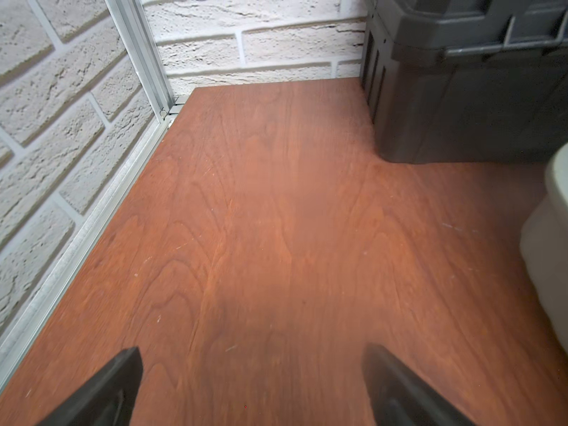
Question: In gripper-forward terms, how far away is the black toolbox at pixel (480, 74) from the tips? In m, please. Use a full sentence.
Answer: The axial distance from the jaws to the black toolbox is 0.121 metres.

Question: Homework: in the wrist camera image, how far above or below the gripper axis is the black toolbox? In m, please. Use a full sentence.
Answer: In the end effector frame, the vertical misalignment between the approach axis and the black toolbox is 0.097 metres up.

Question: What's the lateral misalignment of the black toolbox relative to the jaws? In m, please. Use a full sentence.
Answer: Seen from the wrist camera, the black toolbox is offset from the fingertips by 0.151 metres to the right.

